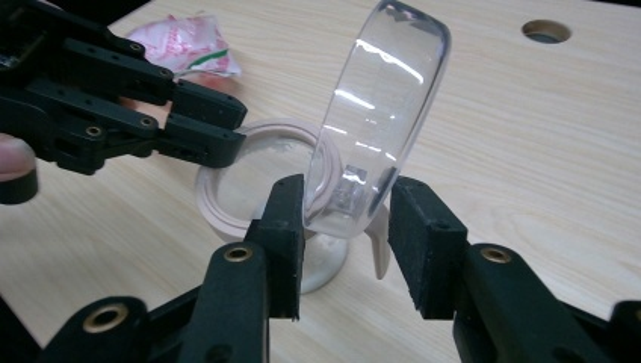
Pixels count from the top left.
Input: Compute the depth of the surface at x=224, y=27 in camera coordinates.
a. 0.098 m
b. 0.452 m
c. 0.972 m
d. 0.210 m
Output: b.
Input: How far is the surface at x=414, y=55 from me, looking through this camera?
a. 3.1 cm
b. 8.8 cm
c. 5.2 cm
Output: b.
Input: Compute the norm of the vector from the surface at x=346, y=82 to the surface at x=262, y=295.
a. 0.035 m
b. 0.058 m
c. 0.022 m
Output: b.
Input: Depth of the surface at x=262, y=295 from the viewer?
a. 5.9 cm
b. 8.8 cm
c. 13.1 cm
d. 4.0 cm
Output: a.
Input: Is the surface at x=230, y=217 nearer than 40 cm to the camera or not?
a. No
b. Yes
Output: b.
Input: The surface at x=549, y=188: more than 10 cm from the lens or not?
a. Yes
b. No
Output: a.
